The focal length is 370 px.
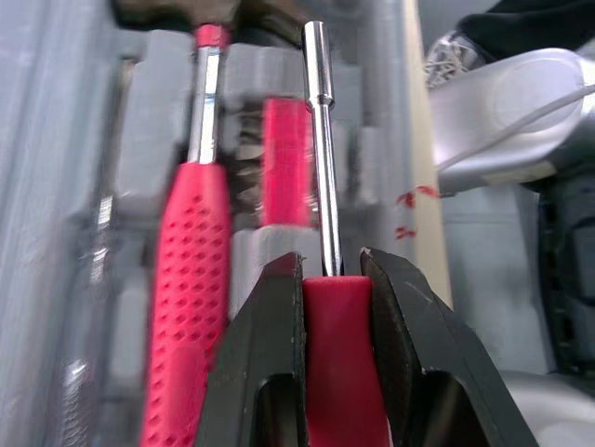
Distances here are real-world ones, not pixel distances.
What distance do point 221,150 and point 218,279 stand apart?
0.151 feet

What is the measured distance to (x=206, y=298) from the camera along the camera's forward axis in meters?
0.110

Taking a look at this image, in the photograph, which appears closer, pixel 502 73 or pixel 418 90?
pixel 418 90

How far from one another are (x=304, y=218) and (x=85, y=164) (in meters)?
0.073

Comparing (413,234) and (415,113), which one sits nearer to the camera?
(413,234)

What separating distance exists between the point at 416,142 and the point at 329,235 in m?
0.077

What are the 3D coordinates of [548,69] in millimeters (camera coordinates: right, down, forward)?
(167, -103, 242)

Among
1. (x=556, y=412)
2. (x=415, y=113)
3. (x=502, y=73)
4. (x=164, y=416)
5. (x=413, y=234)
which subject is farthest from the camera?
(x=502, y=73)

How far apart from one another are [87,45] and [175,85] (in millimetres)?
32

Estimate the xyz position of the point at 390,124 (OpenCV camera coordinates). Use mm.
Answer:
(34, -36, 134)

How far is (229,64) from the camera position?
13.2 cm

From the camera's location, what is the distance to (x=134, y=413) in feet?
0.354

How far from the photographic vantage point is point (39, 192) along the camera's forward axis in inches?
4.27

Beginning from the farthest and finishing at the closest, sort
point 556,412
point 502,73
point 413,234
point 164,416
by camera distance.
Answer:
point 502,73 > point 556,412 > point 413,234 > point 164,416

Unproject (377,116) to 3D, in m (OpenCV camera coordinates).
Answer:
(0.029, -0.040, 0.136)

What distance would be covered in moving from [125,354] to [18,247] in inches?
1.72

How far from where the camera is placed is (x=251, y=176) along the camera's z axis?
0.127m

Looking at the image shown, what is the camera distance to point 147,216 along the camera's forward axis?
121 mm

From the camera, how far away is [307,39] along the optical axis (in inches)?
4.72

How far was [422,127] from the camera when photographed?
0.157 m

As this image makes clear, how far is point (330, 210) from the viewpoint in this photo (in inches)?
4.04

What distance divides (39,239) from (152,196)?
0.111ft

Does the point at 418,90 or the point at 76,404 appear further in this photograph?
the point at 418,90
